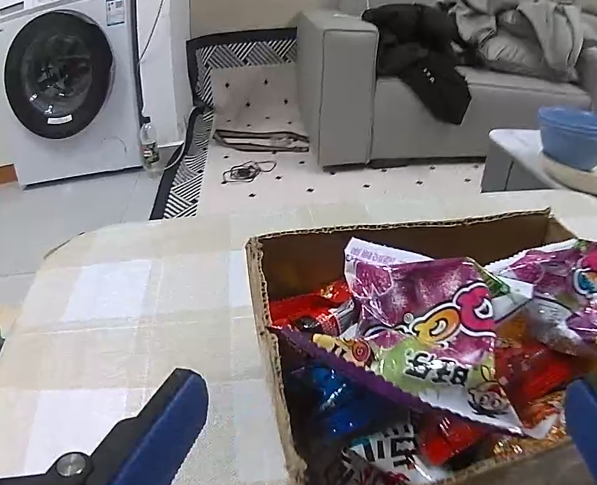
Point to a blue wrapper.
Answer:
(329, 392)

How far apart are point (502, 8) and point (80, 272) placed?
2.329 metres

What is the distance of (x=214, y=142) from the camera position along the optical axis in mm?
2384

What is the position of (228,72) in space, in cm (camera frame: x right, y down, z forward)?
(-44.4, -98.9, 238.7)

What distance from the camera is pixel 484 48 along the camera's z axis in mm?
1996

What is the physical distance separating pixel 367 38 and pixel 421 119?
1.591 ft

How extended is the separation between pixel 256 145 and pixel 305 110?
0.327 m

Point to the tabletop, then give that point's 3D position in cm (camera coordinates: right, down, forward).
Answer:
[119, 343], at (-19.8, 10.6, 43.4)

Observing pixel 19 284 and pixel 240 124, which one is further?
pixel 240 124

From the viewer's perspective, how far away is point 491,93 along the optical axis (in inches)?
74.30

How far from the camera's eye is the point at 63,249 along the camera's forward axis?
579 mm

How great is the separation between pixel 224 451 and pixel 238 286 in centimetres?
21.1

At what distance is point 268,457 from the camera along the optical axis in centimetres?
32.4

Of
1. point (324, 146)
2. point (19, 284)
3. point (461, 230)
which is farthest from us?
point (324, 146)

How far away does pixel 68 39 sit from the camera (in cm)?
173.8

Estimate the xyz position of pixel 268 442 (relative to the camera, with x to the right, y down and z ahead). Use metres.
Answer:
(-0.031, 0.167, 0.336)

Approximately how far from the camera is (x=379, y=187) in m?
1.901

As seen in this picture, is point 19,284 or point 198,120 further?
point 198,120

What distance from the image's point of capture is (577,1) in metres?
1.969
